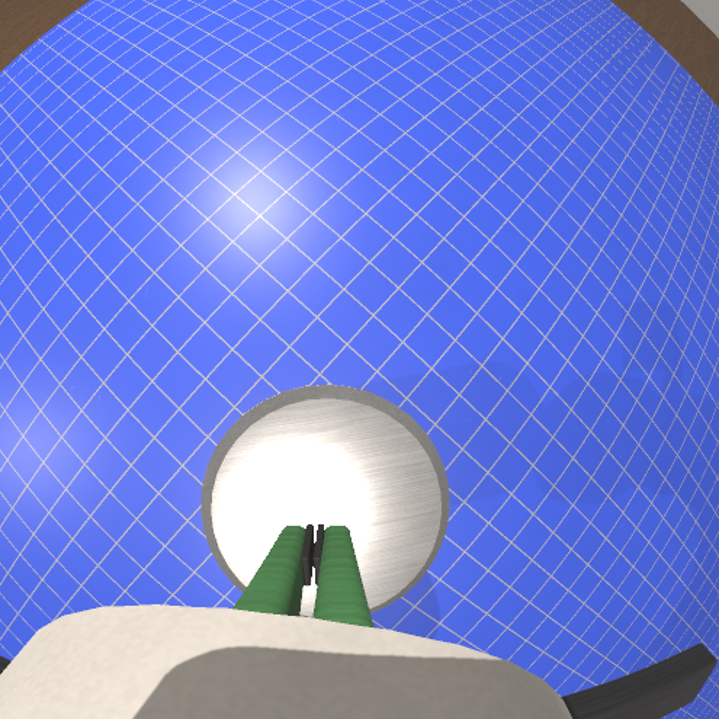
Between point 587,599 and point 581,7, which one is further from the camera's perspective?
point 581,7

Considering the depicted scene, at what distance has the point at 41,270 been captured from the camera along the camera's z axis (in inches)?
8.18

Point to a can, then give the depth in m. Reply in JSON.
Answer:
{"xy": [328, 482], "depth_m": 0.112}

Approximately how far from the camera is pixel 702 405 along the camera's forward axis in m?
0.263

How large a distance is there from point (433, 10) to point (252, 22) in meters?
0.156

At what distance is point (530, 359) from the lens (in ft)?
0.798

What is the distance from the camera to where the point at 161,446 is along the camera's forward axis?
20.9 centimetres

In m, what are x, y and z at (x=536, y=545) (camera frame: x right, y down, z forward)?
(0.113, 0.117, 0.231)

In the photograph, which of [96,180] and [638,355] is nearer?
[96,180]

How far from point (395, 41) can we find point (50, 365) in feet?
1.103

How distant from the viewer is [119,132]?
22.4cm

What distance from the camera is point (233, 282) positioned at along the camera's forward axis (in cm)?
22.4

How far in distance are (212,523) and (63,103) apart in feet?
1.064

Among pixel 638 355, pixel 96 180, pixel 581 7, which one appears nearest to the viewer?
pixel 96 180

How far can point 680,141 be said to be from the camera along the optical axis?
0.298 metres

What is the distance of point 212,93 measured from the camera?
0.236m

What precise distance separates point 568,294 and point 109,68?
37.9cm

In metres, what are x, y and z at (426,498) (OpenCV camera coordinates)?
(0.019, 0.040, 0.115)
